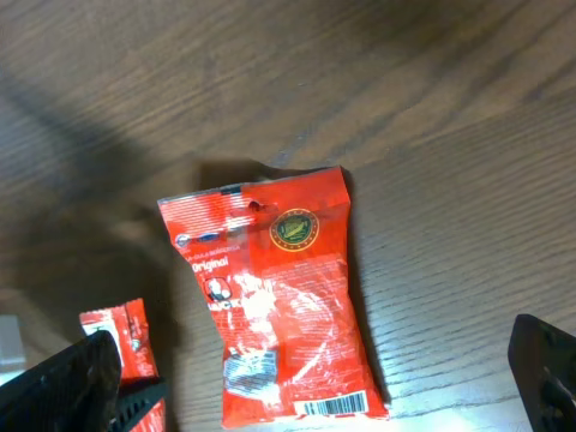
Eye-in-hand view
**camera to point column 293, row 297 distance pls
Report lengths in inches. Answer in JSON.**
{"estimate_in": 9.0}

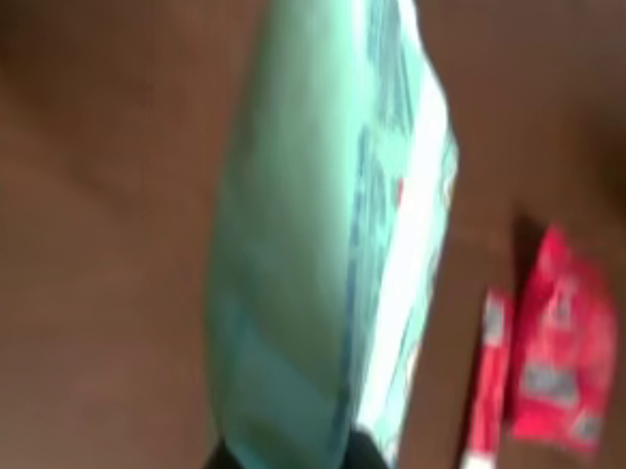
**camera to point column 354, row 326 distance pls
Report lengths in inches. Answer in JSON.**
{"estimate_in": 3.1}

